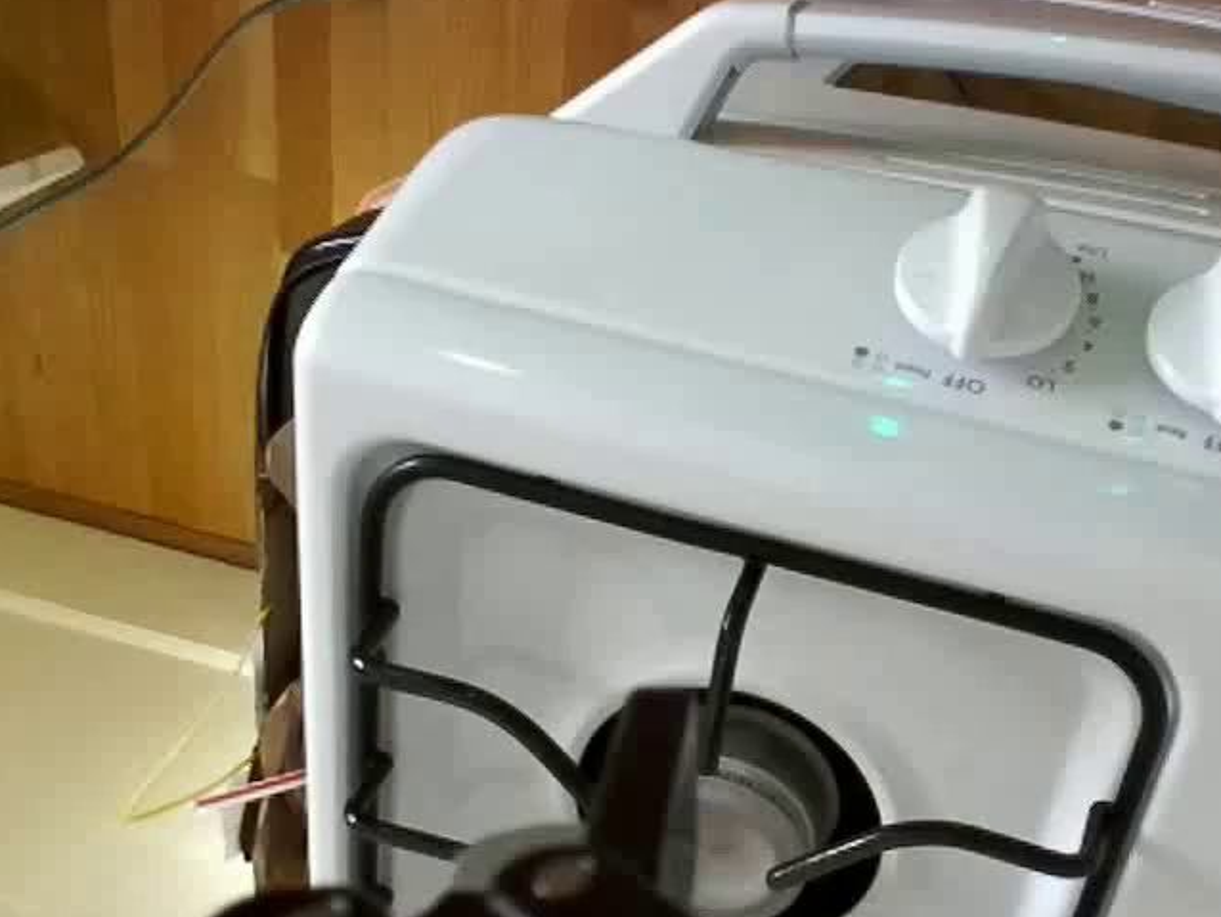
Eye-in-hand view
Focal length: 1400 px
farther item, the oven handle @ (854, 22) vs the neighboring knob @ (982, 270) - the oven handle
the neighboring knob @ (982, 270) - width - 0.05 metres
